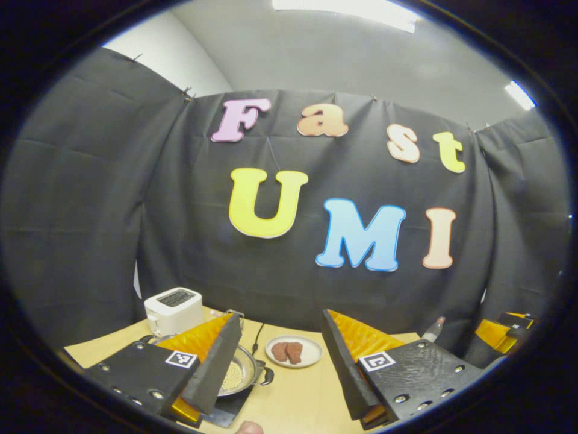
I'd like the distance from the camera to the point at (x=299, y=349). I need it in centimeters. 54.9 cm
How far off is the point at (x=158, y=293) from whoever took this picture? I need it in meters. 0.830 m
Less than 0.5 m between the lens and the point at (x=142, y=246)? No
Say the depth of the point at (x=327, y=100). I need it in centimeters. 83.9 cm
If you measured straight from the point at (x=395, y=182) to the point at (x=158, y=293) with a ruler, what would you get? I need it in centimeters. 139.7 cm
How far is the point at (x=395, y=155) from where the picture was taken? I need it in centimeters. 76.9 cm
